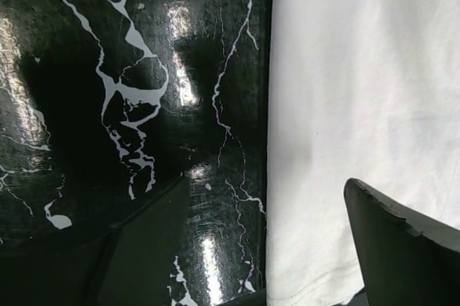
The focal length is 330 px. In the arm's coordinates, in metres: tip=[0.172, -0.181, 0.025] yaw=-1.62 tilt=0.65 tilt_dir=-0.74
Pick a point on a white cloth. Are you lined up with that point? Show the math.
White cloth: pixel (401, 84)
Spot straight below the gripper: (248, 171)
Offset right in the image ≈ 0.087 m
Offset up in the image ≈ 0.040 m
Image right, in the arm's axes = (cos(yaw), sin(yaw)) = (cos(-1.62), sin(-1.62)) = (-0.049, -0.999)
Image up, in the arm's axes = (-sin(yaw), cos(yaw)) = (0.999, -0.049)
Move = offset right * image right + offset up * image up = 0.087 * (-0.049, -0.999) + 0.040 * (0.999, -0.049) = (0.036, -0.089) m
Target = tip + move = (0.172, -0.181) + (0.036, -0.089) = (0.208, -0.270) m
Distance to move = sqrt(0.036^2 + (-0.089)^2) = 0.096 m
Lined up (within 0.02 m)? 0.096 >= 0.02, so no
